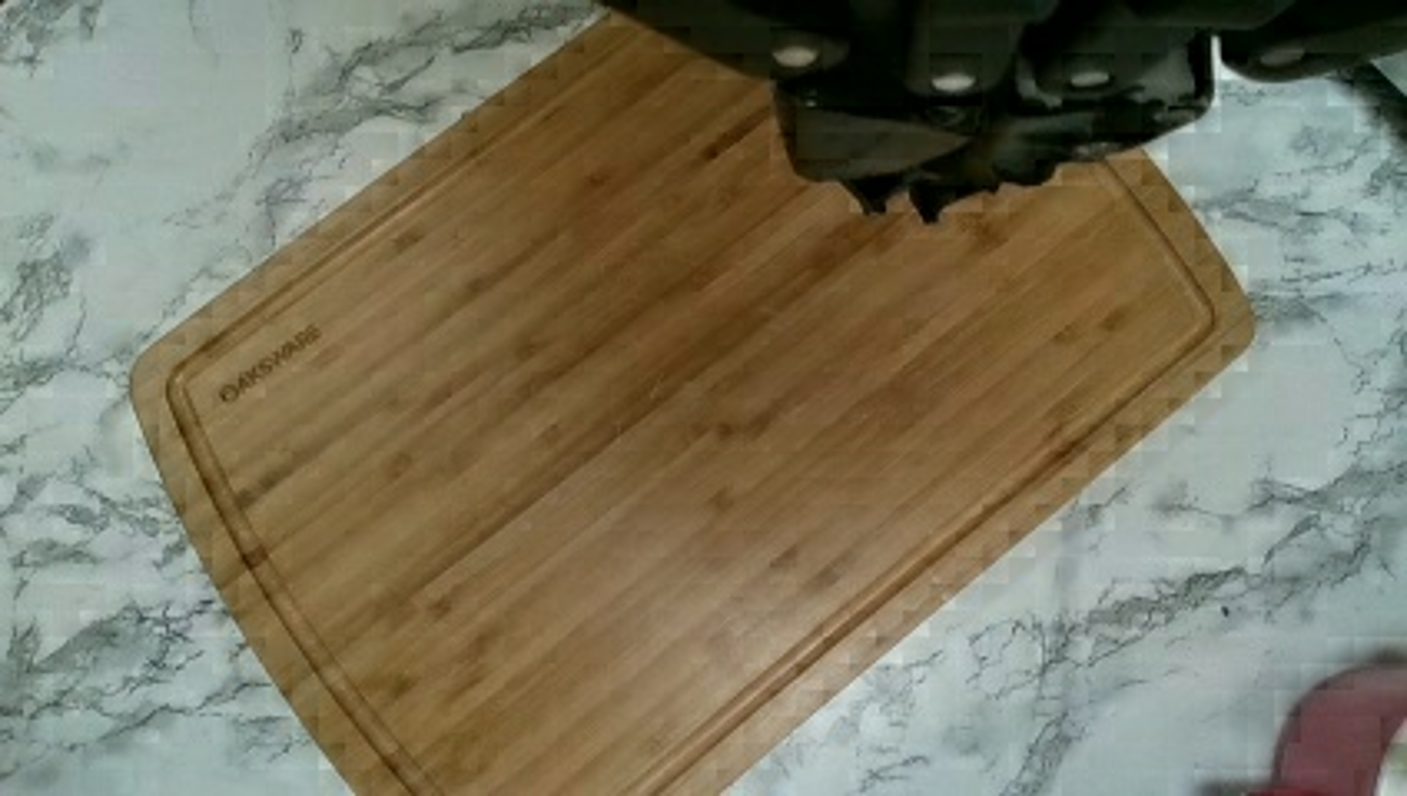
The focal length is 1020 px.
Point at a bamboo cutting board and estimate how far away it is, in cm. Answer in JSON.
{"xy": [662, 449], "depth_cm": 42.5}
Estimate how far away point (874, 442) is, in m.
0.423
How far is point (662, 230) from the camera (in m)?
0.446
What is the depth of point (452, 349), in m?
0.439
